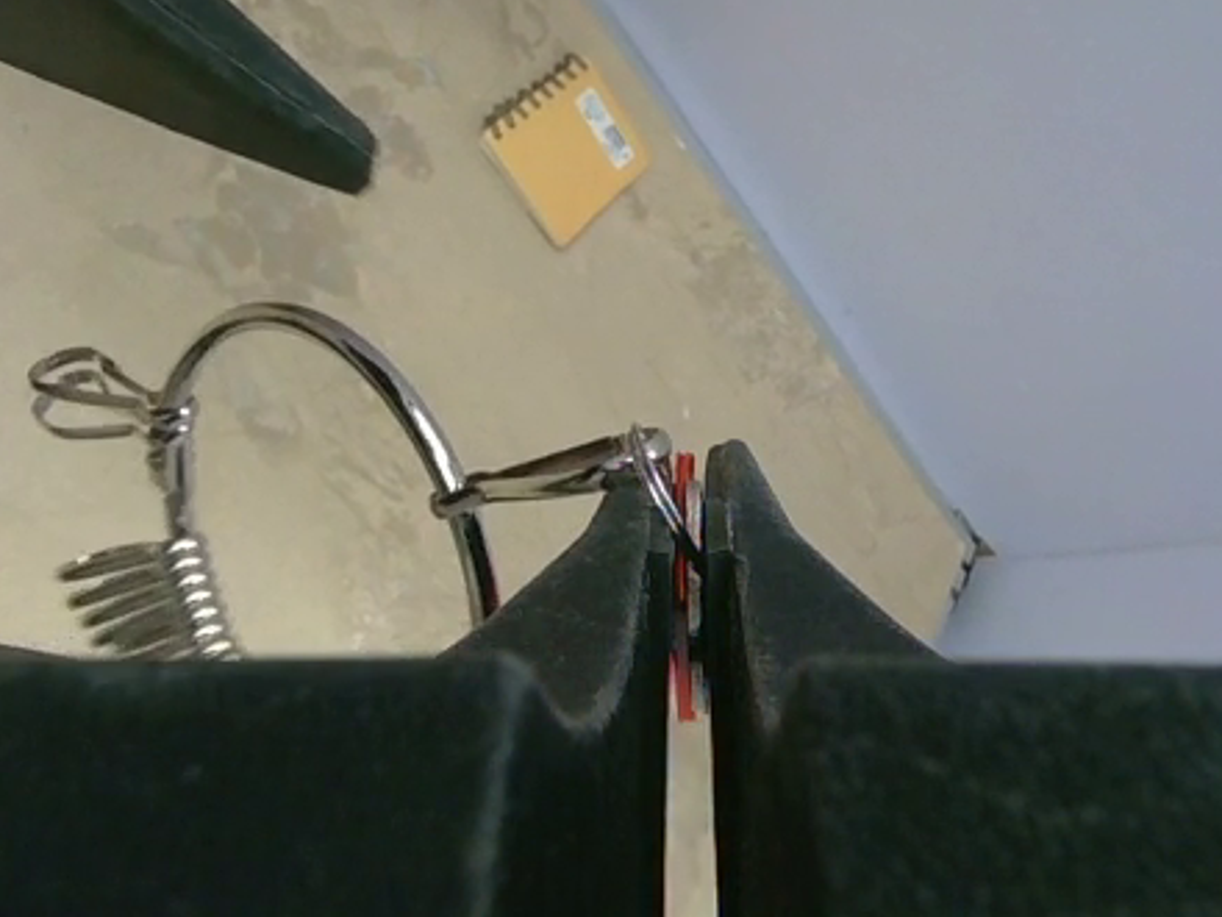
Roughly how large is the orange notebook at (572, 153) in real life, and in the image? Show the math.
Physical span ≈ 8.2 cm
Edge pixels: (526, 90), (607, 202)
Span in pixels = √((607 - 526)² + (202 - 90)²) = 138 px
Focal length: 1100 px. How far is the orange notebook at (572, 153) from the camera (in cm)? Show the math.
Distance = focal length × physical span / span in pixels = 1100 × 8.2 / 138 = 65.4 cm
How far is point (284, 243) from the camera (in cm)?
52.9
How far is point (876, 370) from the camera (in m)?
0.841
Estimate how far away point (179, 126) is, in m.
0.130
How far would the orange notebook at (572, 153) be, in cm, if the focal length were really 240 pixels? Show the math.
Distance = focal length × physical span / span in pixels = 240 × 8.2 / 138 = 14.3 cm
